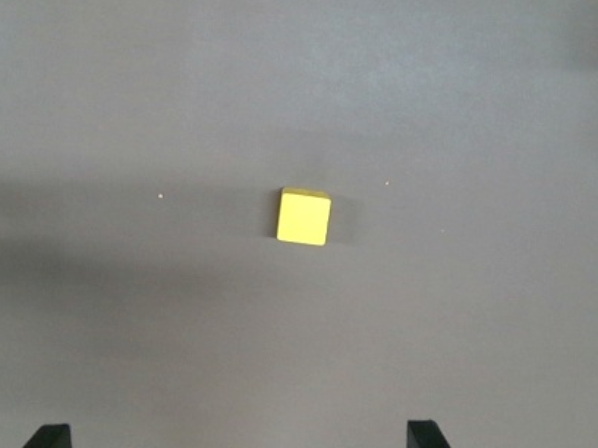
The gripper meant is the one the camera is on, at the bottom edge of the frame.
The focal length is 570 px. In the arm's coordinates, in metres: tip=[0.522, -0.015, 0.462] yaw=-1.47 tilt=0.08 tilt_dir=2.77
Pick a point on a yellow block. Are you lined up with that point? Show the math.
Yellow block: at (305, 208)
Where the gripper would land: (278, 202)
Offset right in the picture ≈ 0.028 m
Offset up in the picture ≈ 0.000 m
Picture right, in the arm's axes = (cos(yaw), sin(yaw)) = (cos(-1.47), sin(-1.47)) = (0.101, -0.995)
Picture up, in the arm's axes = (-sin(yaw), cos(yaw)) = (0.995, 0.101)
Move = offset right * picture right + offset up * picture up = 0.028 * (0.101, -0.995) + 0.000 * (0.995, 0.101) = (0.003, -0.028) m
Target = tip + move = (0.522, -0.015) + (0.003, -0.028) = (0.525, -0.043) m
Distance to move = sqrt(0.003^2 + (-0.028)^2) = 0.028 m
Lined up (within 0.02 m)? 0.028 >= 0.02, so no
